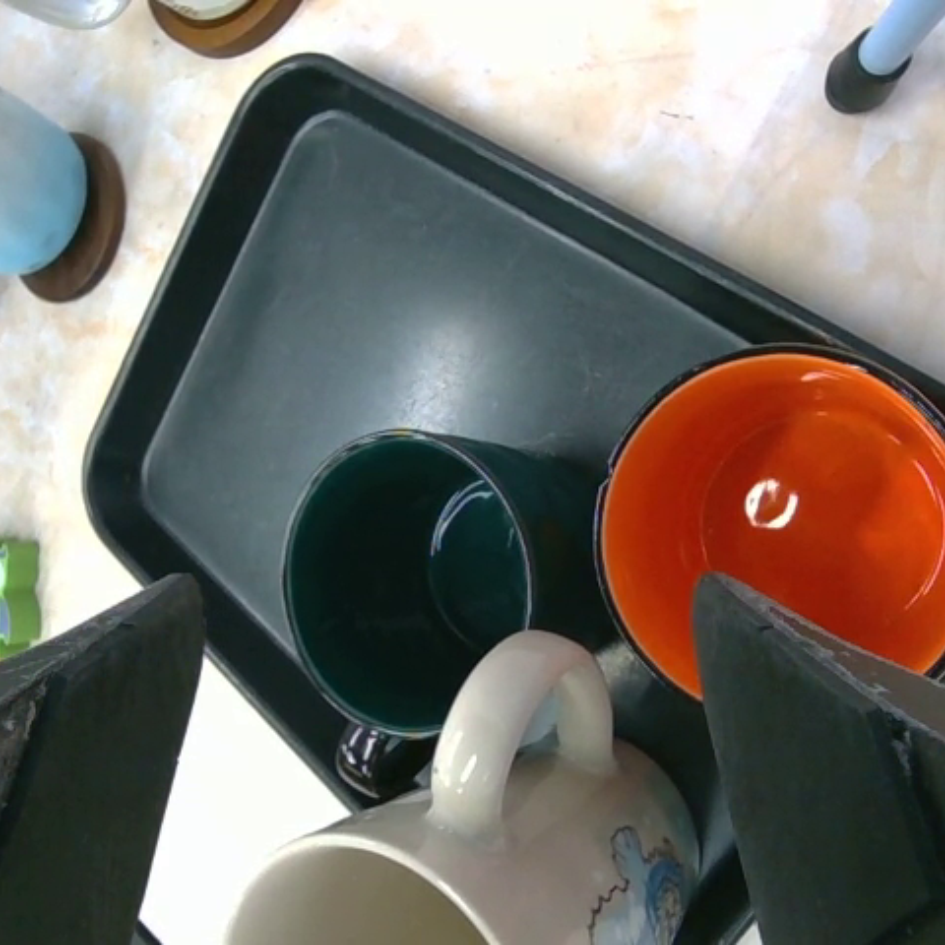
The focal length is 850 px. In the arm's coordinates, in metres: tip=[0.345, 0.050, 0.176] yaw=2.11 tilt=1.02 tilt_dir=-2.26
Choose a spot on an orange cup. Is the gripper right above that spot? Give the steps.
Orange cup: at (796, 483)
Spot straight below the gripper: (592, 578)
Offset right in the image: about 0.039 m
Offset up in the image: about 0.028 m
Image right, in the arm's axes = (cos(yaw), sin(yaw)) = (cos(2.11), sin(2.11)) = (-0.513, 0.858)
Image up, in the arm's axes = (-sin(yaw), cos(yaw)) = (-0.858, -0.513)
Move = offset right * image right + offset up * image up = 0.039 * (-0.513, 0.858) + 0.028 * (-0.858, -0.513) = (-0.044, 0.019) m
New position = tip + move = (0.345, 0.050) + (-0.044, 0.019) = (0.301, 0.069) m
Distance to move = sqrt((-0.044)^2 + 0.019^2) = 0.048 m
Lined up (within 0.02 m)? 0.048 >= 0.02, so no
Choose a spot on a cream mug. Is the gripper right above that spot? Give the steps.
Cream mug: at (540, 851)
Spot straight below the gripper: (592, 578)
Offset right in the image: about -0.005 m
Offset up in the image: about -0.061 m
Image right, in the arm's axes = (cos(yaw), sin(yaw)) = (cos(2.11), sin(2.11)) = (-0.513, 0.858)
Image up, in the arm's axes = (-sin(yaw), cos(yaw)) = (-0.858, -0.513)
Move = offset right * image right + offset up * image up = -0.005 * (-0.513, 0.858) + (-0.061) * (-0.858, -0.513) = (0.055, 0.027) m
New position = tip + move = (0.345, 0.050) + (0.055, 0.027) = (0.400, 0.077) m
Distance to move = sqrt(0.055^2 + 0.027^2) = 0.061 m
Lined up (within 0.02 m)? 0.061 >= 0.02, so no
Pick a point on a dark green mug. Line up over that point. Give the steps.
Dark green mug: at (436, 560)
Spot straight below the gripper: (592, 578)
Offset right in the image: about -0.091 m
Offset up in the image: about 0.001 m
Image right, in the arm's axes = (cos(yaw), sin(yaw)) = (cos(2.11), sin(2.11)) = (-0.513, 0.858)
Image up, in the arm's axes = (-sin(yaw), cos(yaw)) = (-0.858, -0.513)
Move = offset right * image right + offset up * image up = -0.091 * (-0.513, 0.858) + 0.001 * (-0.858, -0.513) = (0.046, -0.079) m
New position = tip + move = (0.345, 0.050) + (0.046, -0.079) = (0.391, -0.029) m
Distance to move = sqrt(0.046^2 + (-0.079)^2) = 0.091 m
Already lined up (within 0.02 m)? 0.091 >= 0.02, so no
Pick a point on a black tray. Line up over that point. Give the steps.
Black tray: at (408, 286)
Spot straight below the gripper: (592, 578)
Offset right in the image: about -0.110 m
Offset up in the image: about 0.112 m
Image right, in the arm's axes = (cos(yaw), sin(yaw)) = (cos(2.11), sin(2.11)) = (-0.513, 0.858)
Image up, in the arm's axes = (-sin(yaw), cos(yaw)) = (-0.858, -0.513)
Move = offset right * image right + offset up * image up = -0.110 * (-0.513, 0.858) + 0.112 * (-0.858, -0.513) = (-0.040, -0.152) m
New position = tip + move = (0.345, 0.050) + (-0.040, -0.152) = (0.305, -0.102) m
Distance to move = sqrt((-0.040)^2 + (-0.152)^2) = 0.157 m
Already lined up (within 0.02 m)? 0.157 >= 0.02, so no
